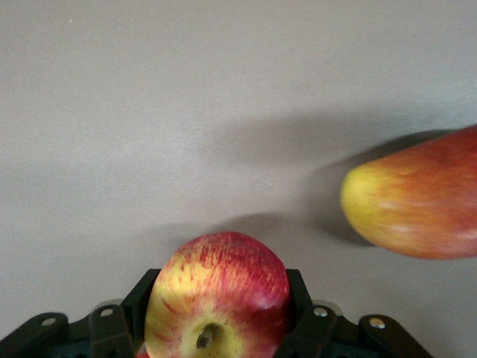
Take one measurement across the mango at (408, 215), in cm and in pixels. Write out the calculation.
Actual size ≈ 5.5 cm
Edges: (408, 148), (408, 255)
Apparent size = 255 − 148 = 107 px
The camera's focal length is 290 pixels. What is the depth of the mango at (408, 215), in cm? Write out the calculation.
Distance = focal length × actual size ÷ apparent size = 290 × 5.5 ÷ 107 = 14.9 cm
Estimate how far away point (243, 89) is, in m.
0.185
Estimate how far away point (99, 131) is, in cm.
19.8
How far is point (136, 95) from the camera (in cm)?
19.3
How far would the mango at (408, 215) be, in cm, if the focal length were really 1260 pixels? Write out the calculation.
Distance = focal length × actual size ÷ apparent size = 1260 × 5.5 ÷ 107 = 64.8 cm
